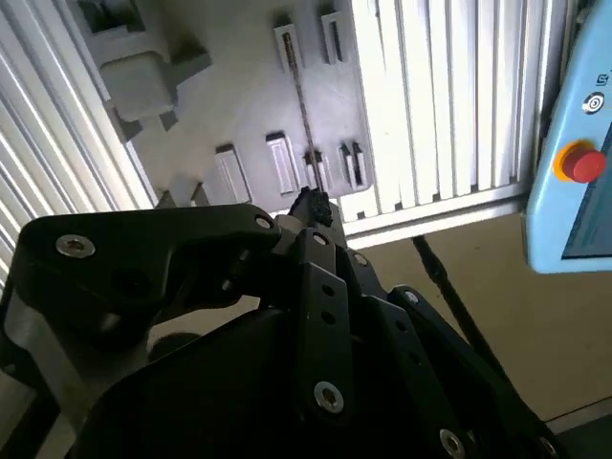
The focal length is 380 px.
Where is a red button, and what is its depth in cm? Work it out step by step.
Location: (583, 166)
Opposite edges: (566, 156), (601, 173)
Size in pixels = √((601 − 566)² + (173 − 156)²) = 39 px
True size ≈ 3.1 cm
Distance from the camera = focal length × true size ÷ size in pixels = 380 × 3.1 ÷ 39 = 30.2 cm
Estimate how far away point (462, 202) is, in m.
0.394
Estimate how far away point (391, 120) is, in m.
0.348
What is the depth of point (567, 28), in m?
0.317
